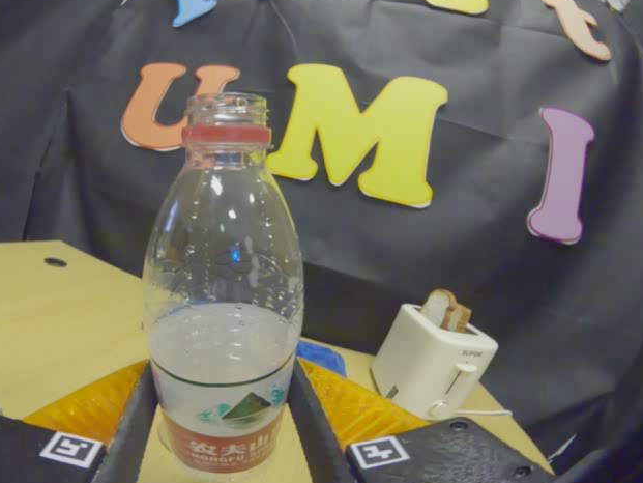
Taking depth into account, what's the distance between the white toaster at pixel 431,359 and the surface at 192,303 in inches?
About 16.3 inches.
Taking depth into account, what's the distance between the surface at 249,232 and the surface at 326,332 in inches?
About 24.0 inches.
Taking depth into account, what's the distance between the surface at 170,439 and the surface at 114,394 in inches?
About 2.1 inches.
Taking depth into account, what's the distance between the surface at 383,325 and the surface at 20,144 in inches?
About 47.4 inches.
What's the distance from my viewpoint to the surface at 114,394 in inches?
About 3.8 inches.
Which is the closer of the two, the white toaster at pixel 431,359 or the surface at 249,232?
The surface at 249,232.
If I'm looking through this camera, how far away is the surface at 20,144 in inches?
About 27.3 inches.
